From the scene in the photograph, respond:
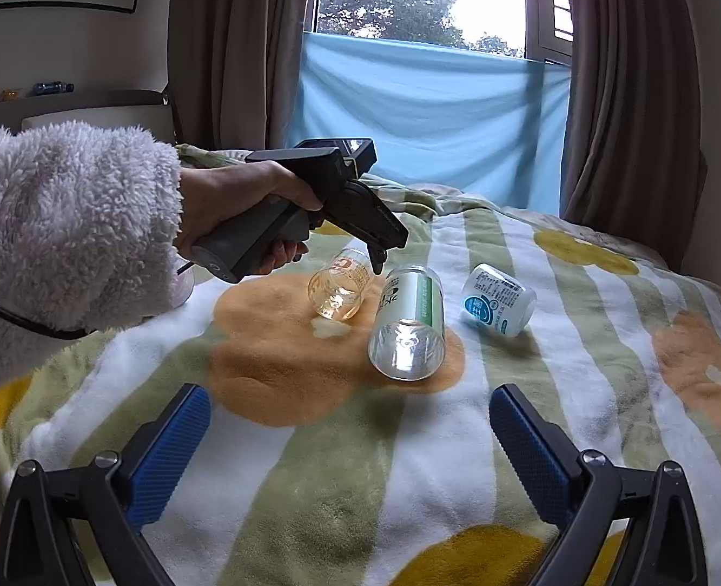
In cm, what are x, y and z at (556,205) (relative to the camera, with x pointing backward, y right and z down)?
(-109.0, 75.8, -33.5)

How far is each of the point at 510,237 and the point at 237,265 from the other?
1.732ft

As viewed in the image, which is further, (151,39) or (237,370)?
(151,39)

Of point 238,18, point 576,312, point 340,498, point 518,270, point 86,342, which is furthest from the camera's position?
point 238,18

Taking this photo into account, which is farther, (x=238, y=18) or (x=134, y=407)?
(x=238, y=18)

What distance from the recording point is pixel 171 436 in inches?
3.16

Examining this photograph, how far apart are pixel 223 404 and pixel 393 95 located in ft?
3.939

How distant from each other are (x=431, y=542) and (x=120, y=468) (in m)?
0.165

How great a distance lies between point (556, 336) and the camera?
354 millimetres

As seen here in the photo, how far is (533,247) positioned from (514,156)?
2.376 feet

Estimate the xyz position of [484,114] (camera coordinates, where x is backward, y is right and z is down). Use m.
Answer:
(-1.033, 0.463, -0.653)

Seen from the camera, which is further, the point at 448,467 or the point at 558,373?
the point at 558,373

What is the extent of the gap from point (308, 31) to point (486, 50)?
707 mm

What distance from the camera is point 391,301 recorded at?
0.922ft

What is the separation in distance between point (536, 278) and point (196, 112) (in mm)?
1292

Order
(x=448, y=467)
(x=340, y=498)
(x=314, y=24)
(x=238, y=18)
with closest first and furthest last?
(x=340, y=498) < (x=448, y=467) < (x=238, y=18) < (x=314, y=24)

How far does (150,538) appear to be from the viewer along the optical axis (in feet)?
0.407

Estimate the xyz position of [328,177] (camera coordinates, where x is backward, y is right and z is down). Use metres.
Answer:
(-0.248, -0.025, -0.090)

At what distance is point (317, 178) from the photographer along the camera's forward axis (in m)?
0.250

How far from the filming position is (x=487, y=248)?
1.789 ft

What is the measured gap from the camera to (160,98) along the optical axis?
3.380 ft

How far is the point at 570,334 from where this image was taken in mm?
358

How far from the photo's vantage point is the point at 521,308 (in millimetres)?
326
